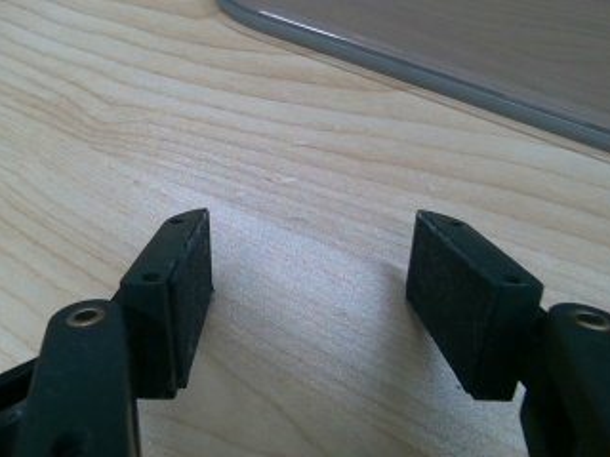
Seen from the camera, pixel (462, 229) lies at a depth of 8.5 centimeters.
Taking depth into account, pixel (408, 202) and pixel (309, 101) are 4.9 centimeters apart.
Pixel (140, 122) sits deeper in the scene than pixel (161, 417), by 4.2 centimeters.
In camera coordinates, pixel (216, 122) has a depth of 13.4 centimeters.
